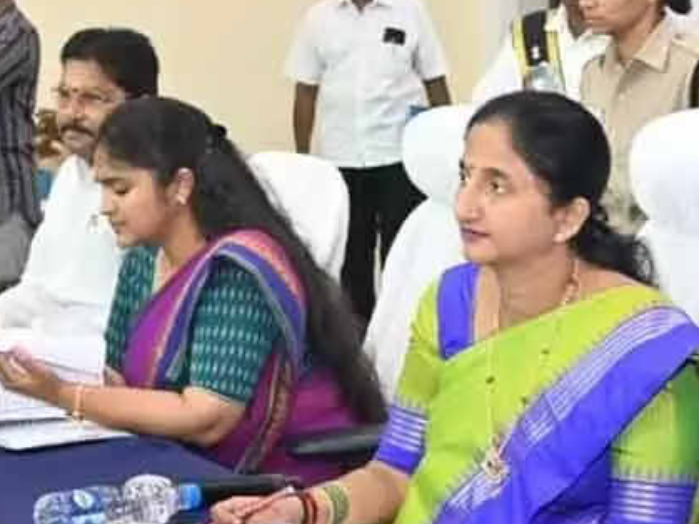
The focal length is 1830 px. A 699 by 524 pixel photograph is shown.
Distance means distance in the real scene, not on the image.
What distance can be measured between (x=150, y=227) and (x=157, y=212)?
0.03 metres

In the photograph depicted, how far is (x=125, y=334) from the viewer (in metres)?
3.04

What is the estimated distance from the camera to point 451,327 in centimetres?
237

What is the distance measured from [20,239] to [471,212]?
348cm

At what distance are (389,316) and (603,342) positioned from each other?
105 cm

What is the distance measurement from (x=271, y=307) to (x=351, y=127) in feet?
13.2

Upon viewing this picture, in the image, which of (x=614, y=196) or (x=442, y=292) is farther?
(x=614, y=196)

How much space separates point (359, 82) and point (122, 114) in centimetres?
385

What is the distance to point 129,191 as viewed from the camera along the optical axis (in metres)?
2.78

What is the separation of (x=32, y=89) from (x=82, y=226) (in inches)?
74.1

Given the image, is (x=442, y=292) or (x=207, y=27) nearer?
(x=442, y=292)

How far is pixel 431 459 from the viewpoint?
7.50 feet

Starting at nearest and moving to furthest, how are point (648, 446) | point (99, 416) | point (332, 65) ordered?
point (648, 446) < point (99, 416) < point (332, 65)

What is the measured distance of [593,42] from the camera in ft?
14.4

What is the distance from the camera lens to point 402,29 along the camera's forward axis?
6666 millimetres

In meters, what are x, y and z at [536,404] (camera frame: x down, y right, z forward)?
(0.17, 0.22, 2.16)

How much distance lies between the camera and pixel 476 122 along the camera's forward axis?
235cm

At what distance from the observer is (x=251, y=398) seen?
2674 millimetres

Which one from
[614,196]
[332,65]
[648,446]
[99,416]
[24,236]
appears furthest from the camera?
[332,65]

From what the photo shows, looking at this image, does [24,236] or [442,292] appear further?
[24,236]

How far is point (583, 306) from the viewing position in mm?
2217

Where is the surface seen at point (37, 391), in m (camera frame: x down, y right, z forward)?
(0.18, -0.44, 2.56)

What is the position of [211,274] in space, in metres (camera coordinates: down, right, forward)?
(0.02, -0.21, 2.72)
